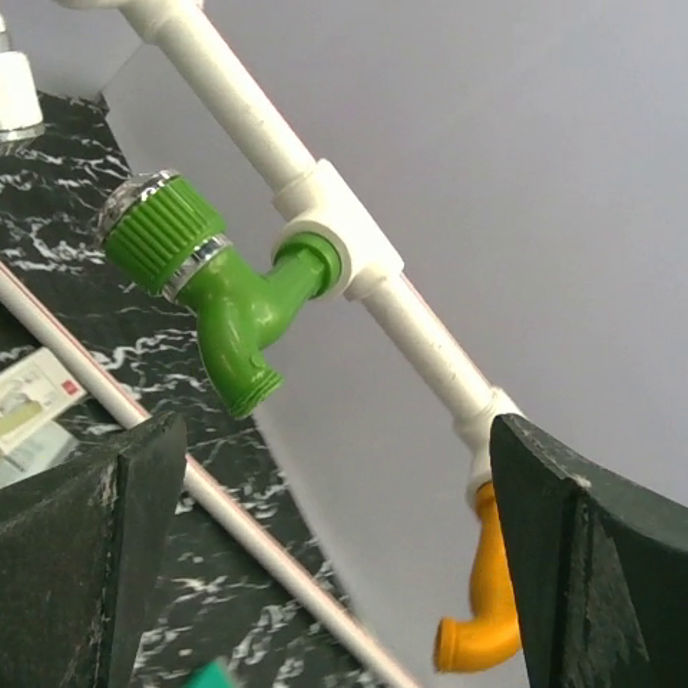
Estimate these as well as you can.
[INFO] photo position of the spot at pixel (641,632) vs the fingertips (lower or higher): Lower.
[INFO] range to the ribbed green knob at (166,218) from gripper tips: 9.6cm.
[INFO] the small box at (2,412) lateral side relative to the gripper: Left.
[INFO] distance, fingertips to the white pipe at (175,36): 21.1cm.
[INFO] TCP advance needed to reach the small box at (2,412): 19.4cm.
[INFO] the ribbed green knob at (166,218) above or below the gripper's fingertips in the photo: Above.
